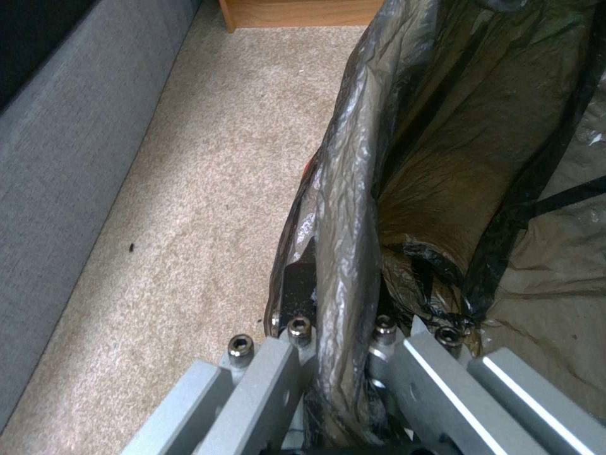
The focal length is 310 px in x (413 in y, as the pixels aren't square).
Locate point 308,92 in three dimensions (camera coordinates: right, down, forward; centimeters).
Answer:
(1.9, -21.6, 63.7)

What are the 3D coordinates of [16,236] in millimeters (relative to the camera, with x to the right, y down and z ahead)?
(-412, 6, 441)

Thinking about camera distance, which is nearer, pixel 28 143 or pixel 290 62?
pixel 28 143

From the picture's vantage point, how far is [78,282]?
0.548m

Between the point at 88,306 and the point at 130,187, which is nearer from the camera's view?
the point at 88,306

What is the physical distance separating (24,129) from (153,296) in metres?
0.254

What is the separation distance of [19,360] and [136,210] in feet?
0.809

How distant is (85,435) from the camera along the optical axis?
0.439 m

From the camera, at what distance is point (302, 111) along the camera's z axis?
0.620 metres

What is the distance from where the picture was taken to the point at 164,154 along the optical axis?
638mm

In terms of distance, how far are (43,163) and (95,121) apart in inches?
4.32

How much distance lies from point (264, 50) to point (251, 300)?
0.463 metres

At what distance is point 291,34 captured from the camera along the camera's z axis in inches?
28.43

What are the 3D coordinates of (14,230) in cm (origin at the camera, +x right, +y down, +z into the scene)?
(-41.2, 0.0, 43.9)

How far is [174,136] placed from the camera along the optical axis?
2.140ft

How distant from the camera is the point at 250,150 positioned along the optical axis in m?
0.605

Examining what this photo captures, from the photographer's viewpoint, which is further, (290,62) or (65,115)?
(290,62)

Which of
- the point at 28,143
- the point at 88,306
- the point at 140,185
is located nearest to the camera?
the point at 28,143

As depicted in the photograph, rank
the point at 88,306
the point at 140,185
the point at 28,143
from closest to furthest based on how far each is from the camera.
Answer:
the point at 28,143, the point at 88,306, the point at 140,185

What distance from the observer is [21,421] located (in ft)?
1.516

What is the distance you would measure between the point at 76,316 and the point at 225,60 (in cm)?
50.1

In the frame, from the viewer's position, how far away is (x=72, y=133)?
506 mm

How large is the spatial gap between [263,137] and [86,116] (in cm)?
30.9
